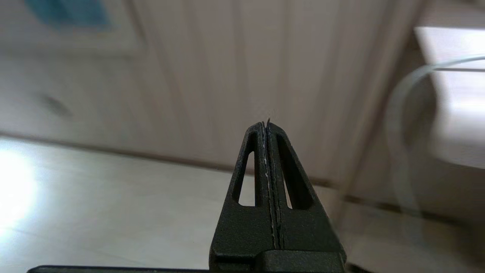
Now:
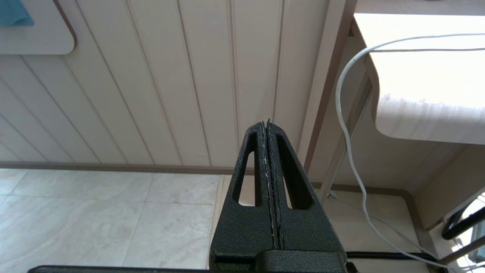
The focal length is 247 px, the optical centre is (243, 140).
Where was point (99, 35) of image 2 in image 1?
[162, 37]
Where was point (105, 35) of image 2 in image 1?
[167, 37]
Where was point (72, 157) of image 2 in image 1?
[126, 146]
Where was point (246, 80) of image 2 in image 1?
[295, 87]
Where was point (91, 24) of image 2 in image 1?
[156, 27]
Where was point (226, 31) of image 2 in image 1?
[281, 37]
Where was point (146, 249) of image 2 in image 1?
[182, 240]
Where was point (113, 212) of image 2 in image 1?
[156, 201]
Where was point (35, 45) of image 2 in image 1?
[108, 45]
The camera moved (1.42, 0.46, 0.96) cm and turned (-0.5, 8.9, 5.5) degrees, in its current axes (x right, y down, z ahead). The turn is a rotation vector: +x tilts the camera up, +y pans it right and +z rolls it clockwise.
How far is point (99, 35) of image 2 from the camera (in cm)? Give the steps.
Same point in image 1: (162, 37)
Lens distortion: small
Without the rotation = (162, 37) rotated by (0.5, -8.9, -5.5) degrees = (106, 38)
Disparity in x = 106 - 99 = 7 px, too small to triangulate
Estimated depth: about 60.0 cm
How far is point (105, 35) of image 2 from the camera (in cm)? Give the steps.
Same point in image 1: (167, 37)
Lens distortion: small
Without the rotation = (167, 37) rotated by (0.5, -8.9, -5.5) degrees = (112, 38)
Disparity in x = 112 - 105 = 7 px, too small to triangulate
Estimated depth: about 60.0 cm
